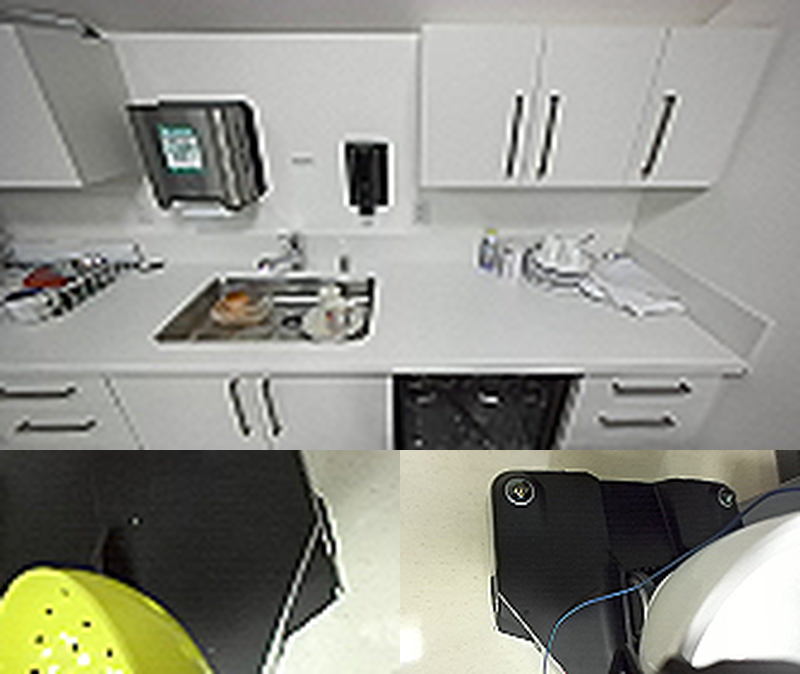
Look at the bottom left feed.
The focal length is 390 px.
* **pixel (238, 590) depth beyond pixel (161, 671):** 0.28 m
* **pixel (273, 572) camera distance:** 0.40 m
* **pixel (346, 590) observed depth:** 0.69 m
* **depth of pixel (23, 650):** 0.20 m
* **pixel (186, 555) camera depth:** 0.43 m
